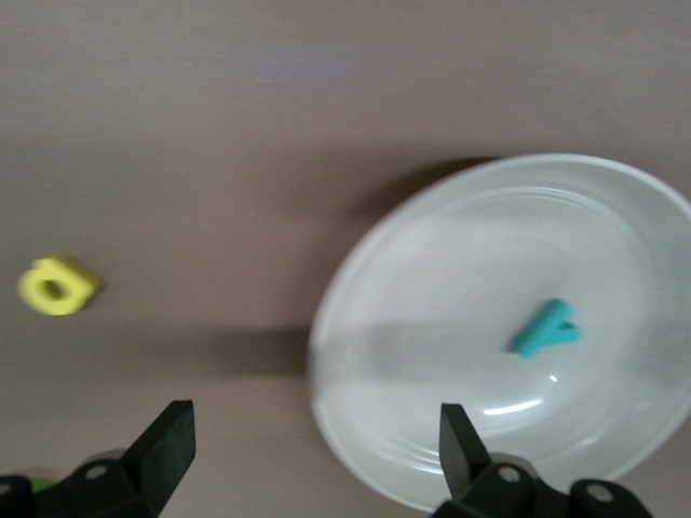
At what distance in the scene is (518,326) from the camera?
21.1 cm

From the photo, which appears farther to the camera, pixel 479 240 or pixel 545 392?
pixel 545 392

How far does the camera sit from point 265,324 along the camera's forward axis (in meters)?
0.209

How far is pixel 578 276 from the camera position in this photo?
8.00 inches

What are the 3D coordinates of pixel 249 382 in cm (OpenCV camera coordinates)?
(-5.2, 6.5, 22.1)

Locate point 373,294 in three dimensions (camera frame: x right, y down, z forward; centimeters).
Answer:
(1.1, 1.5, 19.4)

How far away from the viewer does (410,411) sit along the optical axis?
224 millimetres

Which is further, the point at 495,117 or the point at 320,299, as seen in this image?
the point at 320,299

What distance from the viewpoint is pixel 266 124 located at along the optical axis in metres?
0.177

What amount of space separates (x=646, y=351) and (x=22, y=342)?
0.318 m

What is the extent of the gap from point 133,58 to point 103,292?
0.351 ft

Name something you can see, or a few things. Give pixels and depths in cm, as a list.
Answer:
- beige plate (357,270): 17.9 cm

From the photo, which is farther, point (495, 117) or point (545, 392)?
point (545, 392)

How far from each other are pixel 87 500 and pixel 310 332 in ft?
0.410

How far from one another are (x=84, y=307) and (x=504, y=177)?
0.203 meters

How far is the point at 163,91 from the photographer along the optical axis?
6.72 inches

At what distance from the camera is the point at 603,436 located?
0.753 ft

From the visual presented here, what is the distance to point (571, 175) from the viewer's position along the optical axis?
175 millimetres
